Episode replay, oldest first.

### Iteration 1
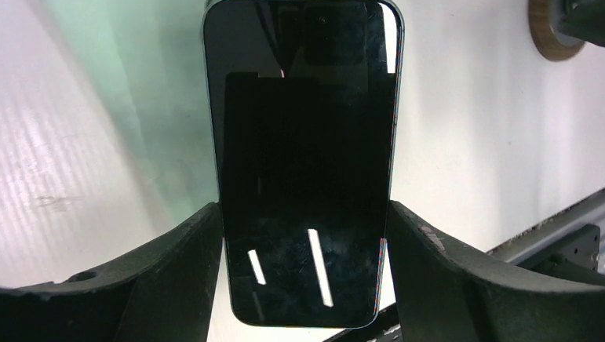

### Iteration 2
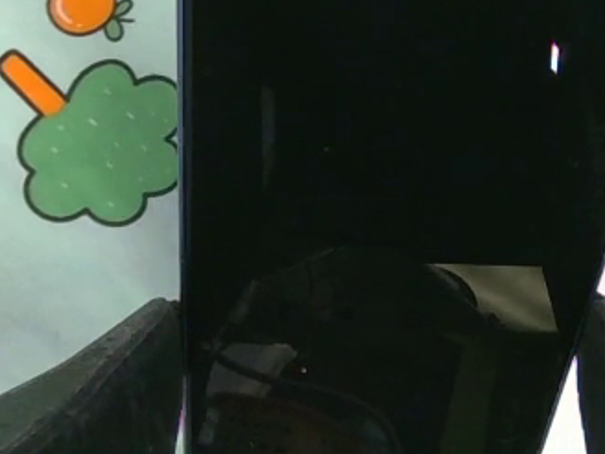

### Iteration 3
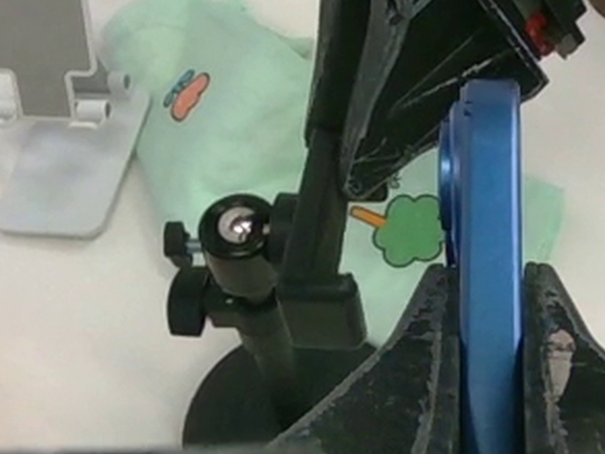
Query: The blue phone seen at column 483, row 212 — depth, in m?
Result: 0.109 m.
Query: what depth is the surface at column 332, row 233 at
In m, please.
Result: Roughly 0.303 m.
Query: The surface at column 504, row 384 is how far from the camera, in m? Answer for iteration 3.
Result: 0.098 m from the camera.
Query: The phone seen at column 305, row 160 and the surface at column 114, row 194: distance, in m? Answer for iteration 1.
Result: Just about 0.099 m.
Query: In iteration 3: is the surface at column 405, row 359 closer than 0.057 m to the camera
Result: no
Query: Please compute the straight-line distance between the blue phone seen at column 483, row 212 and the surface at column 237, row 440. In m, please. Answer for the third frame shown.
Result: I'd say 0.375 m.
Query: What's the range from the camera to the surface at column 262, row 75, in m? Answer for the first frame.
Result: I'd estimate 0.120 m.
